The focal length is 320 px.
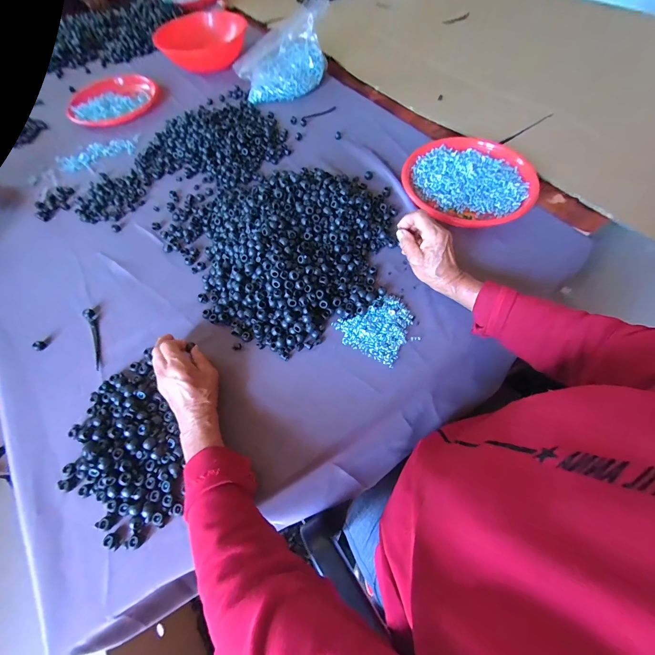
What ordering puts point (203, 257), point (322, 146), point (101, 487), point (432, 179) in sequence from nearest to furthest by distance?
point (101, 487), point (203, 257), point (432, 179), point (322, 146)

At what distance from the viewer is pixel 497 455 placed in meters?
0.270

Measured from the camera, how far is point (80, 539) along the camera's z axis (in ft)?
1.241

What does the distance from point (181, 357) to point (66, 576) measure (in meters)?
0.270

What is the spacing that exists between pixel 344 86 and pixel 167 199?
53.7 cm

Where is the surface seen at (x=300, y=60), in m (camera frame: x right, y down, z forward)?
(-0.067, -0.649, 0.770)

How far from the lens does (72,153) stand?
71.6 cm

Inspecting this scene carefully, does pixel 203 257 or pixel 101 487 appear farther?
pixel 203 257

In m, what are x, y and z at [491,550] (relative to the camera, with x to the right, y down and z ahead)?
(0.097, 0.132, 0.188)

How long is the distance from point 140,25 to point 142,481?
128.0 cm

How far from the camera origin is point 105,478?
38.1cm

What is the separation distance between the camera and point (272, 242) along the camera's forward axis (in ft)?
1.647

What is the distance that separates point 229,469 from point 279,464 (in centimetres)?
6.7

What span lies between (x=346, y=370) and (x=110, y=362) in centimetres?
35.1

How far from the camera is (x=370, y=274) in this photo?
52.4 cm

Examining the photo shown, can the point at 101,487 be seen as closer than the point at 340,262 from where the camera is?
Yes

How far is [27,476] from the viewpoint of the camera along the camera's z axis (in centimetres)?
40.4

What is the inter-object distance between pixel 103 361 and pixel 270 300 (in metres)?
0.267

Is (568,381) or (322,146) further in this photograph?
(322,146)

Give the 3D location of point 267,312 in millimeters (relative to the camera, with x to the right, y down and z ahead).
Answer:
(-90, -22, 478)

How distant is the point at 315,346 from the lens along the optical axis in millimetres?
468

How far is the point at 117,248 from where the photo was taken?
0.580 metres

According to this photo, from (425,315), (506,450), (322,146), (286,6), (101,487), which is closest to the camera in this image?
(506,450)
